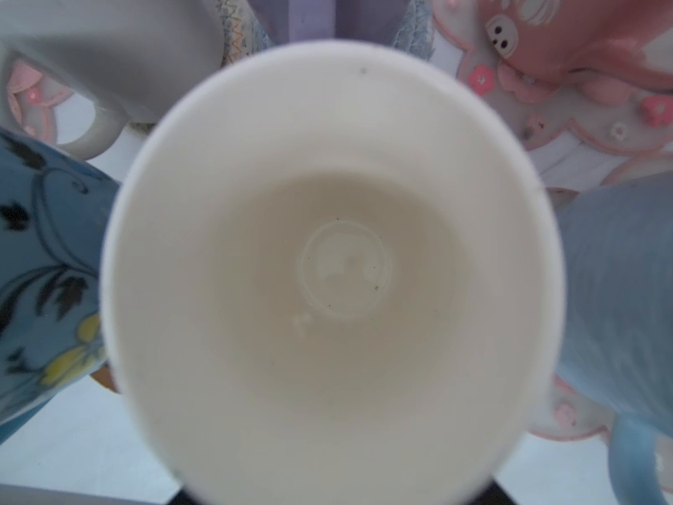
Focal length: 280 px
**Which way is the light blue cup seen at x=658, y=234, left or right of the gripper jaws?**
right

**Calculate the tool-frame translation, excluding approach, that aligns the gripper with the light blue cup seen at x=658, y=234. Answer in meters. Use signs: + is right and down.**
0.098, -0.050

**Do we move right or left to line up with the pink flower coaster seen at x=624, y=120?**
right

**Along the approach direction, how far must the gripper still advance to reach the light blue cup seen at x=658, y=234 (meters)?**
0.014

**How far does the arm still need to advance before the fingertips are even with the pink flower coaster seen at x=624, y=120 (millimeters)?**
97

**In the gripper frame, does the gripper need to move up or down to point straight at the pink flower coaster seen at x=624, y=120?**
up

